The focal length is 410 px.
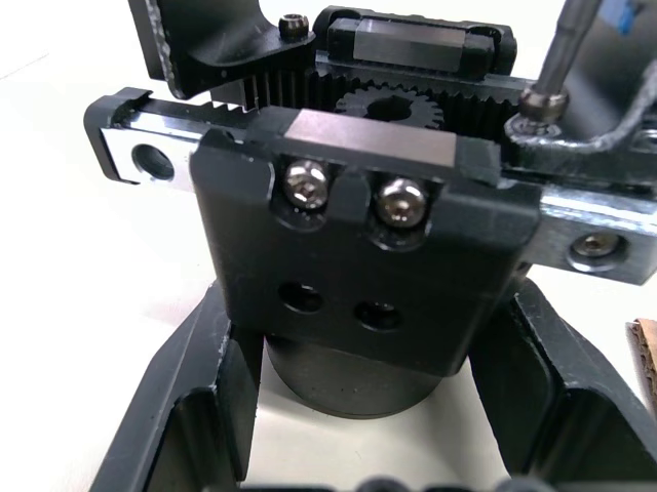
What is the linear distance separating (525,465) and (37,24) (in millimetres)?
362

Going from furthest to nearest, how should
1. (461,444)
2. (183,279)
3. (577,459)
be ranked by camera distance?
(183,279)
(461,444)
(577,459)

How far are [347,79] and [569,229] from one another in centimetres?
4.2

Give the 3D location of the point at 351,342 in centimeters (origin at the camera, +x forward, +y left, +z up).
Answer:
(5.7, -0.3, -1.3)

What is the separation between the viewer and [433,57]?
6.9 centimetres

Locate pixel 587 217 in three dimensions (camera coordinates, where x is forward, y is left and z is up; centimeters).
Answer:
(5.1, -3.3, 0.4)

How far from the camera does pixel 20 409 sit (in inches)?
3.55

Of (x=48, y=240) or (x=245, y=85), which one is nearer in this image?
(x=245, y=85)

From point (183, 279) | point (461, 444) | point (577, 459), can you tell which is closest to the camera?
point (577, 459)

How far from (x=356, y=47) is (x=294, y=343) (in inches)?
2.10

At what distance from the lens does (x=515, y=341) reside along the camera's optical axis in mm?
65

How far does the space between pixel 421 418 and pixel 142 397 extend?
0.06 metres

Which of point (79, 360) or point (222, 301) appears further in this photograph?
point (79, 360)

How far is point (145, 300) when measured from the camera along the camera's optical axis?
0.361ft

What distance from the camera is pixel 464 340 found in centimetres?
5.2

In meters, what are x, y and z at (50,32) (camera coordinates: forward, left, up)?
(0.265, 0.182, 0.141)

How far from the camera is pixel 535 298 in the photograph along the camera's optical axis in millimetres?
69

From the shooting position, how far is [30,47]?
246mm

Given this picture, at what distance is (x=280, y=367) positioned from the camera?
8.3 centimetres

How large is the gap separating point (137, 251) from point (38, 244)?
1.25 inches

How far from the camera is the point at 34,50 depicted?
0.24 m

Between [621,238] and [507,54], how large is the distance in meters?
0.03
